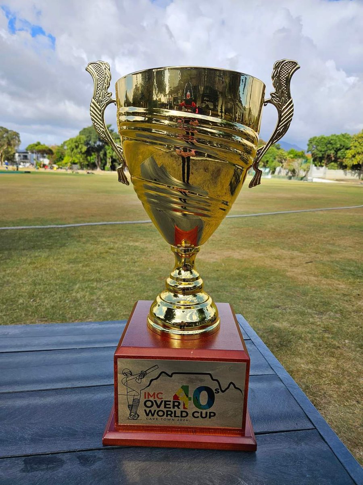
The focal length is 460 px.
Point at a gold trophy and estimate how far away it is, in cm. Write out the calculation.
Pixel: (188, 210)
Endpoints: (179, 446), (193, 68)
Span in pixels = sqrt((193 - 179)**2 + (446 - 68)**2) = 378 px
Actual span ~ 45.7 cm
Depth = focal length * actual span / span in pixels = 460 * 45.7 / 378 = 55.6 cm
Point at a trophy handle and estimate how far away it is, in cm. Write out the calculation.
Pixel: (281, 106)
Endpoints: (259, 184), (290, 60)
Span in pixels = sqrt((290 - 259)**2 + (184 - 60)**2) = 128 px
Actual span ~ 17.0 cm
Depth = focal length * actual span / span in pixels = 460 * 17.0 / 128 = 61.1 cm
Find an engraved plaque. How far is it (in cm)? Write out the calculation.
Pixel: (180, 392)
Endpoints: (117, 390), (243, 395)
Span in pixels = sqrt((243 - 117)**2 + (395 - 390)**2) = 126 px
Actual span ~ 15.2 cm
Depth = focal length * actual span / span in pixels = 460 * 15.2 / 126 = 55.5 cm
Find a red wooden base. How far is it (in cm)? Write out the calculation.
Pixel: (177, 354)
Endpoints: (115, 363), (246, 405)
Span in pixels = sqrt((246 - 115)**2 + (405 - 363)**2) = 138 px
Actual span ~ 16.6 cm
Depth = focal length * actual span / span in pixels = 460 * 16.6 / 138 = 55.3 cm
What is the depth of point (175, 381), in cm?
55.3
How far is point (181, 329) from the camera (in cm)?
59.2
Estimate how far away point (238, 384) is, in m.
0.553
